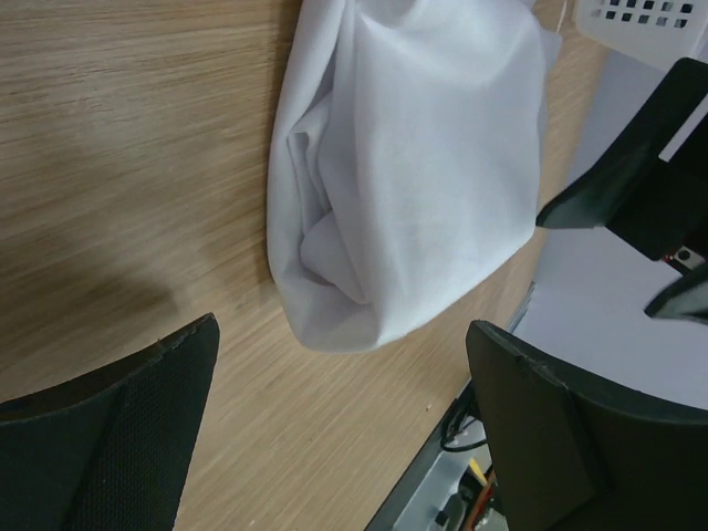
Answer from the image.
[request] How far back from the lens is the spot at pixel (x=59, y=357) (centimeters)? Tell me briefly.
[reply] It's about 12.1 cm away.
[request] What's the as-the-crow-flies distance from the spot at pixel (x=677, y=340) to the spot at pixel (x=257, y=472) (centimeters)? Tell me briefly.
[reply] About 83.9 cm.
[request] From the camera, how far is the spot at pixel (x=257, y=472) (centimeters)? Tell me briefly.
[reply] Roughly 24.1 cm from the viewpoint.
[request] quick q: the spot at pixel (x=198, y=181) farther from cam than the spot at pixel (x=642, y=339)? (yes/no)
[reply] no
